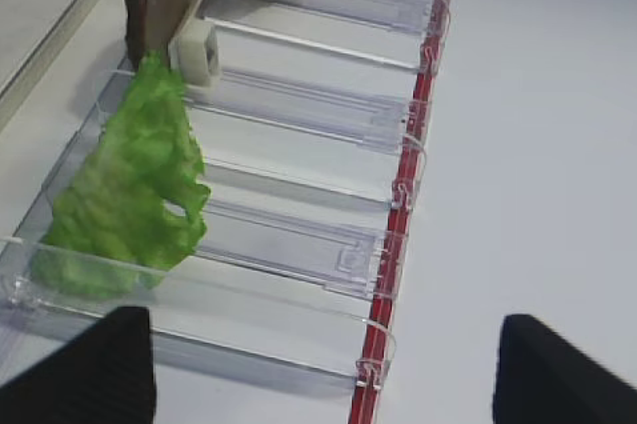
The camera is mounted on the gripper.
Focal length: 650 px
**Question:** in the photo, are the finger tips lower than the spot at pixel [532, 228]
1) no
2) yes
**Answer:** 2) yes

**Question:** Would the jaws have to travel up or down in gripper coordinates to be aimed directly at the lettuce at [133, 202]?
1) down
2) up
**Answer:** 1) down

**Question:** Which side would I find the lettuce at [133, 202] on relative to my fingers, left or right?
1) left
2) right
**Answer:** 1) left

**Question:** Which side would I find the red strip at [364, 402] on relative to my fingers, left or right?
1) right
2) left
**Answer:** 1) right

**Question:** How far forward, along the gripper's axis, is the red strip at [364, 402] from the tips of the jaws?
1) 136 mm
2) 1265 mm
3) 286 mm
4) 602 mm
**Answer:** 1) 136 mm

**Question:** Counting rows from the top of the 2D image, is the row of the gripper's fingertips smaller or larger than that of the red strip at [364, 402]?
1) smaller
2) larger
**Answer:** 1) smaller

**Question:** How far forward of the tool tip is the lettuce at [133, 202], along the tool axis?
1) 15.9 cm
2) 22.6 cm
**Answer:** 1) 15.9 cm

